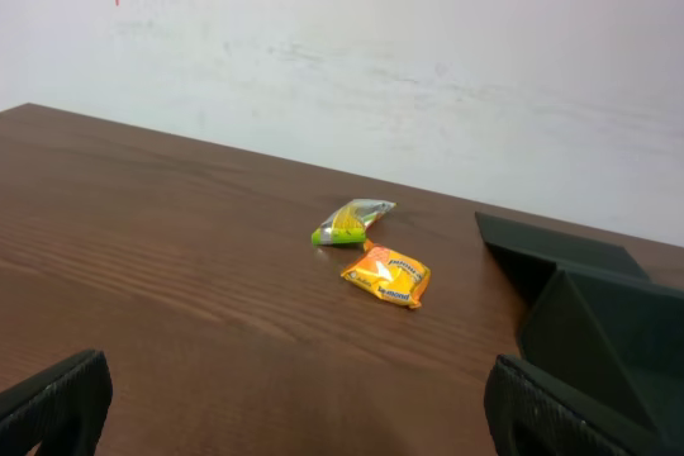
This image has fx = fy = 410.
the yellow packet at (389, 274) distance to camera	38.0 cm
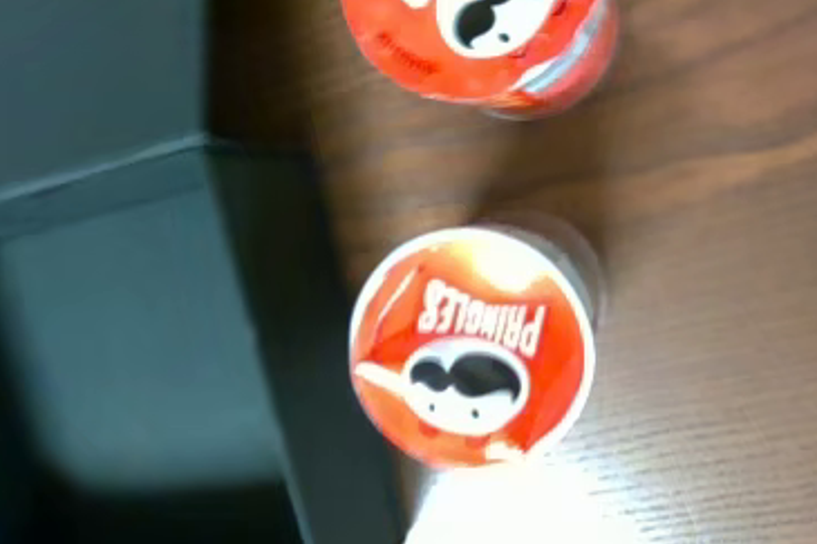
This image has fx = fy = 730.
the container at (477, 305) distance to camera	20.5 cm
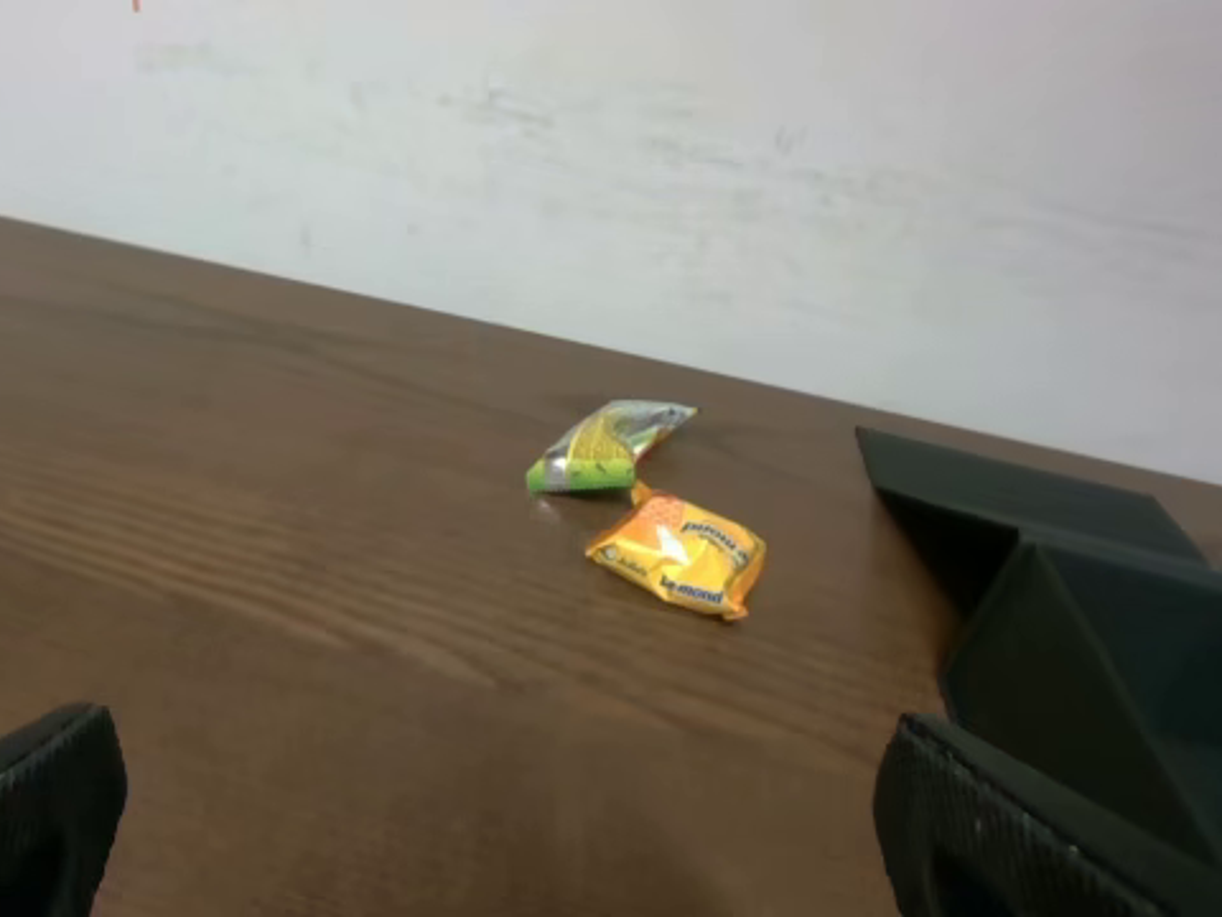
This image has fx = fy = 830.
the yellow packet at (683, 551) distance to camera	37.9 cm
